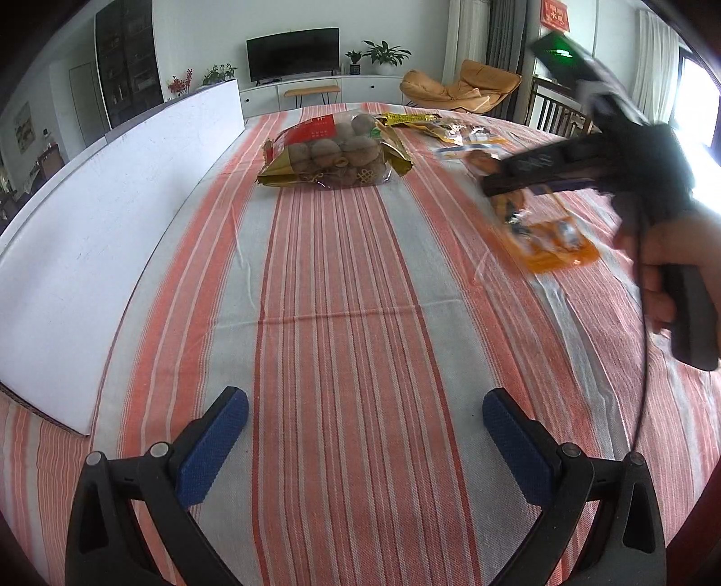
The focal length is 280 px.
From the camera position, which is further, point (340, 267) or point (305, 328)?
point (340, 267)

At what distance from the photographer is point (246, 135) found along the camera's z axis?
0.358 m

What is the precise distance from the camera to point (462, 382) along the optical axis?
0.122 meters

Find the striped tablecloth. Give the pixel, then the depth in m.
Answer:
[352,280], 0.160 m

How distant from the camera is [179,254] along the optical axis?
178mm

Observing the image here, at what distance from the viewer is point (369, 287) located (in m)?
0.156

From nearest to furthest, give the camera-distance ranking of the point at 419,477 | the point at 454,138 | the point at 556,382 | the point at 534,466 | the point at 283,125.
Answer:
the point at 534,466 → the point at 419,477 → the point at 556,382 → the point at 454,138 → the point at 283,125

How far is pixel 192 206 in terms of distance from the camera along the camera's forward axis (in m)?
0.222

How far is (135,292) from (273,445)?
15.8cm

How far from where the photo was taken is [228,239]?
18.6 centimetres

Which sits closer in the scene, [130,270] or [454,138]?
[130,270]

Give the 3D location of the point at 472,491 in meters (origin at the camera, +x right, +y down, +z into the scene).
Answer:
(0.045, 0.073, 0.091)

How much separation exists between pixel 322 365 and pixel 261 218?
0.138m

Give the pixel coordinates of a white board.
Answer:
[113,189]

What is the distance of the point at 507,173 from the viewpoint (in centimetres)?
16.0

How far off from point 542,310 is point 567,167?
91mm

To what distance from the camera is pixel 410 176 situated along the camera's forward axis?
0.793ft

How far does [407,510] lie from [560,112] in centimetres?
244.6

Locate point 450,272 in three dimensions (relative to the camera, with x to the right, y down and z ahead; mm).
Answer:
(53, -24, 163)
